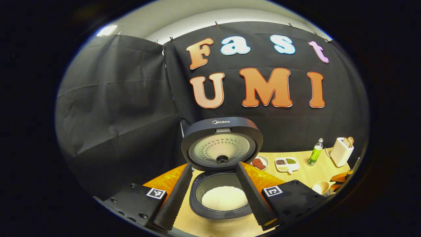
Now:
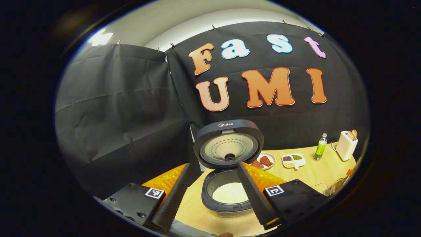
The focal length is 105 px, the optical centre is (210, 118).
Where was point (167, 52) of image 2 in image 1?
[165, 45]
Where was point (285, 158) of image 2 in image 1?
[279, 162]
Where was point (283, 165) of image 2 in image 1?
[277, 168]
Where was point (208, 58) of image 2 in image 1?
[206, 53]
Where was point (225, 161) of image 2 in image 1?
[216, 163]
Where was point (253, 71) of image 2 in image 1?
[252, 70]
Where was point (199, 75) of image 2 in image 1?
[195, 70]
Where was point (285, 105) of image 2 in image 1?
[282, 107]
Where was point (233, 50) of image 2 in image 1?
[233, 47]
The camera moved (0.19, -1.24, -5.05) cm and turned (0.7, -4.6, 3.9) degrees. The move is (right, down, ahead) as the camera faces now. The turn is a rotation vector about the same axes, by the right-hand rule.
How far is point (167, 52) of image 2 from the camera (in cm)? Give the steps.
In image 1: (165, 45)
Lens distortion: too large to triangulate
Depth ~ 90.6 cm
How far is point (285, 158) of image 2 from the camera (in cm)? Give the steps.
In image 1: (279, 162)
Lens distortion: too large to triangulate
Depth ~ 55.8 cm
